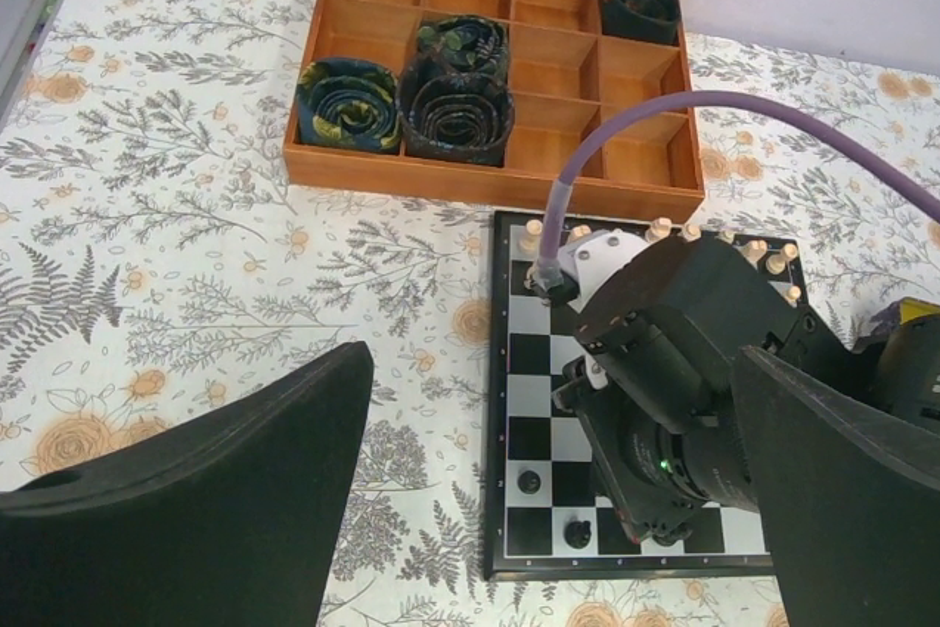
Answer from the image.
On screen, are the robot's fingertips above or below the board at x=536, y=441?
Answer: Above.
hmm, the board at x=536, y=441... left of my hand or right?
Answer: Left.
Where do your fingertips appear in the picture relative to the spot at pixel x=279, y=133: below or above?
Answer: Below.
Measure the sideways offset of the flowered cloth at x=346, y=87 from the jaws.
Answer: 17.7 cm to the left.
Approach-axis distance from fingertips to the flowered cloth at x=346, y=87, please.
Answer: 37.2 cm.
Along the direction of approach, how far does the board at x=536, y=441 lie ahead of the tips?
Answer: 12.3 cm.
